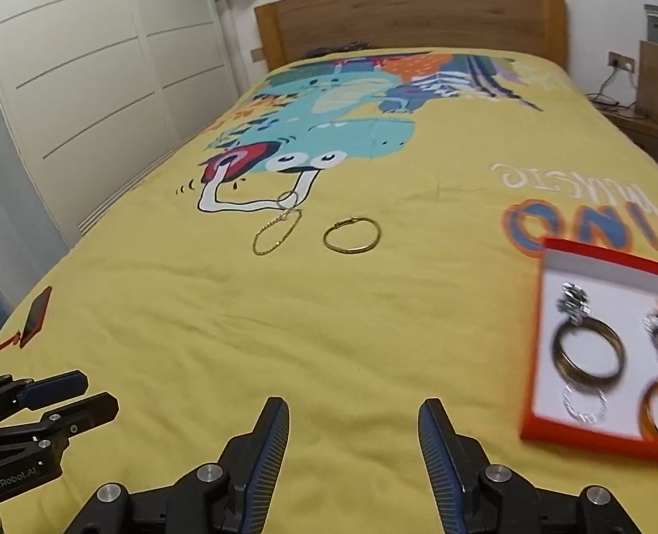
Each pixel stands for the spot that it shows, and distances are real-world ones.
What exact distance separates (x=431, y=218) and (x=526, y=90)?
925 millimetres

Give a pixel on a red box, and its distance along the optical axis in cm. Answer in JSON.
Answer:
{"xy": [622, 265], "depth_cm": 27.1}

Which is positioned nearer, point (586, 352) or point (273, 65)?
point (586, 352)

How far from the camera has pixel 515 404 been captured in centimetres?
22.2

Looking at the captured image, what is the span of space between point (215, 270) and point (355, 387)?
0.839 feet

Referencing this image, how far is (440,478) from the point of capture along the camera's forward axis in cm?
7.5

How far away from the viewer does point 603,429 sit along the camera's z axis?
0.185 m

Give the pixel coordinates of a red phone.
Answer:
(36, 316)

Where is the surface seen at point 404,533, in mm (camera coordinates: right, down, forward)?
(46, 168, 171)

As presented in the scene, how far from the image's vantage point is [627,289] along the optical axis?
0.270 meters

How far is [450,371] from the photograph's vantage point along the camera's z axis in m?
0.257

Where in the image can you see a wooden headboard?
[410,16]

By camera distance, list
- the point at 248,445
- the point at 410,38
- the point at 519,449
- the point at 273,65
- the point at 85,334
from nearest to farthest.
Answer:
the point at 248,445, the point at 519,449, the point at 85,334, the point at 410,38, the point at 273,65

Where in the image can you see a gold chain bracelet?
(277, 233)

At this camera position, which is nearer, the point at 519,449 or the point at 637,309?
the point at 519,449

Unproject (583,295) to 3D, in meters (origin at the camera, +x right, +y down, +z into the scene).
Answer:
(0.241, 0.018, 0.269)

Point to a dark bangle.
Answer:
(588, 353)

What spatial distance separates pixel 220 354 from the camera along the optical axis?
1.084 ft

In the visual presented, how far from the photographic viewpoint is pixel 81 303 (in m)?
0.487

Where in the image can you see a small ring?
(287, 198)

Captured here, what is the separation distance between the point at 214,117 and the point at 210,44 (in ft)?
1.510

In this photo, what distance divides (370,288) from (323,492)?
0.658 ft

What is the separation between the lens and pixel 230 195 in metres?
0.603
